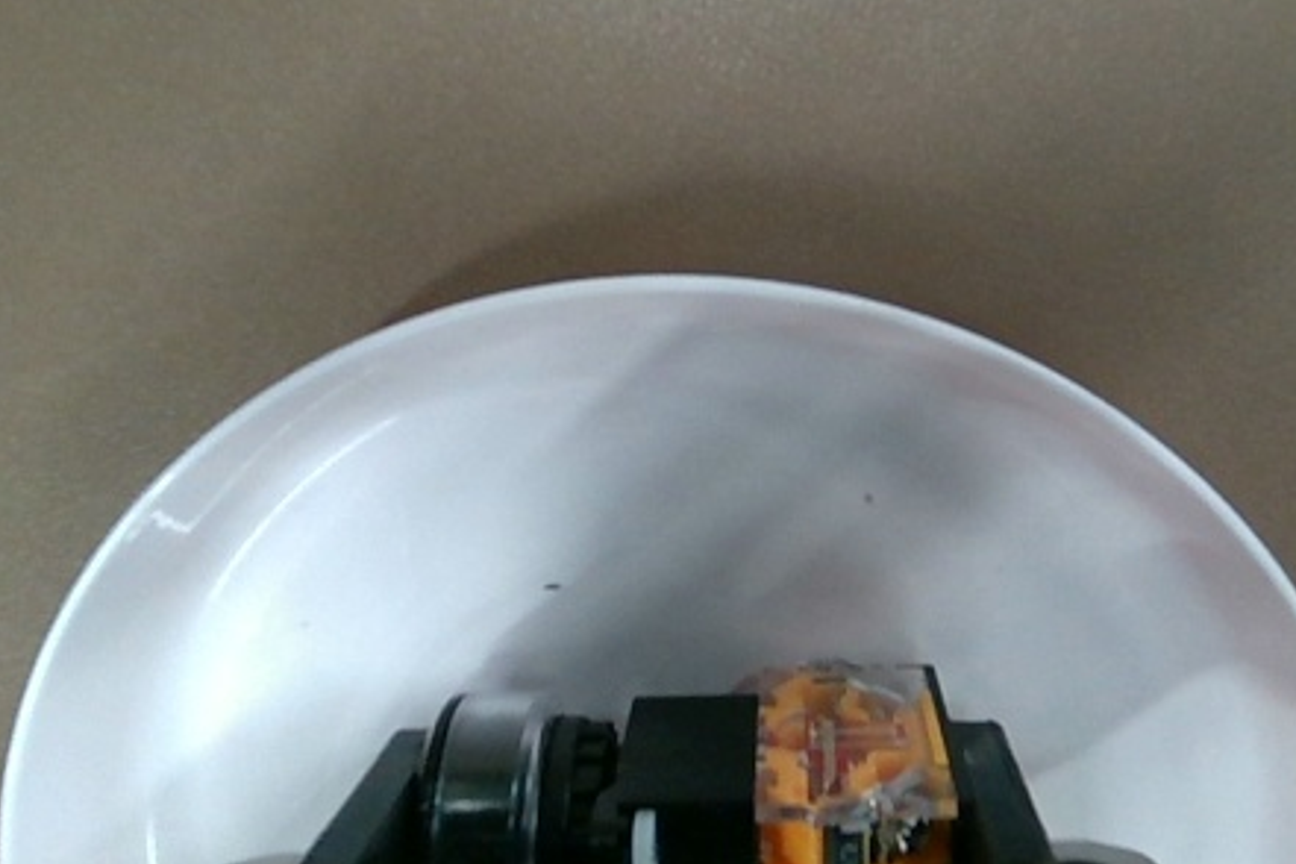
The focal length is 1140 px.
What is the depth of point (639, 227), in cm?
15.6
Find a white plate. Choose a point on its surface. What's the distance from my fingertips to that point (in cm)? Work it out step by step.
Where the fingertips would meet: at (696, 768), depth: about 16.4 cm
White plate: at (753, 474), depth: about 15.7 cm
Ahead = object depth - fingertip depth = 15.7 - 16.4 = -0.7 cm
Right of the fingertips: about 0.8 cm
Down from the fingertips: about -4.3 cm
Total distance = sqrt(ahead^2 + right^2 + down^2) = sqrt((-0.7)^2 + 0.8^2 + (-4.3)^2) = 4.4 cm
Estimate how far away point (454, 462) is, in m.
0.15
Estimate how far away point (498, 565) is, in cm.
16.0
